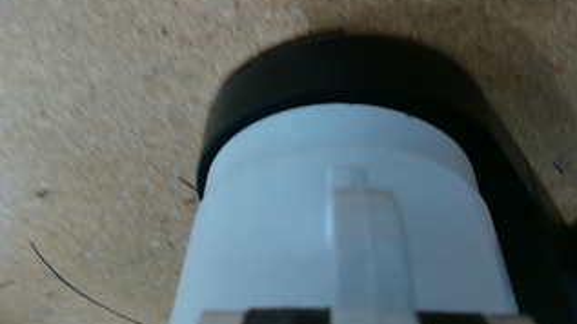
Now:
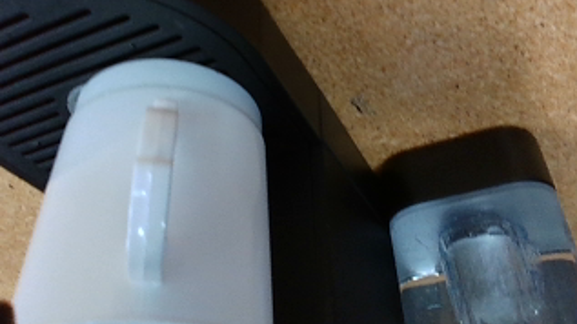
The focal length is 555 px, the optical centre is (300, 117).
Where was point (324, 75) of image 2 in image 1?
[529, 143]
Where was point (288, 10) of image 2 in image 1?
[501, 90]
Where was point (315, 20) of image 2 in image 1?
[526, 96]
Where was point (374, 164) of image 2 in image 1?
[570, 220]
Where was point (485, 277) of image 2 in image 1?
out of view
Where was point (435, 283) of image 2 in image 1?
out of view
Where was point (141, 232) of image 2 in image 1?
moved
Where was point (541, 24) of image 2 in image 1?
out of view
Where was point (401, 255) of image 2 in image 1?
out of view
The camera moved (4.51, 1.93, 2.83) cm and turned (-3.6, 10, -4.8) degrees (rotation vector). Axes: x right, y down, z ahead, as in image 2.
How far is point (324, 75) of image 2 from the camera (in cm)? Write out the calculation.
Match in image 1: (529, 143)
Lens distortion: small
Without the rotation = (529, 143) rotated by (3.6, -10, 4.8) degrees = (421, 122)
Parallax in x = 421 - 324 = 97 px
Pixels from centre = 421 - 300 = 121 px
Depth = (focal length · move right - pixels from centre · move ahead) / parallax = (555 · 4.51 - 121 · 2.83) / 97 = (2503.05 - 342.43) / 97 = 2160.62 / 97 = 22.3 cm
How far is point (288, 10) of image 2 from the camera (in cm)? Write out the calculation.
Match in image 1: (501, 90)
Lens distortion: small
Without the rotation = (501, 90) rotated by (3.6, -10, 4.8) degrees = (400, 69)
Parallax in x = 400 - 288 = 112 px
Pixels from centre = 400 - 300 = 100 px
Depth = (focal length · move right - pixels from centre · move ahead) / parallax = (555 · 4.51 - 100 · 2.83) / 112 = (2503.05 - 283) / 112 = 2220.05 / 112 = 19.8 cm
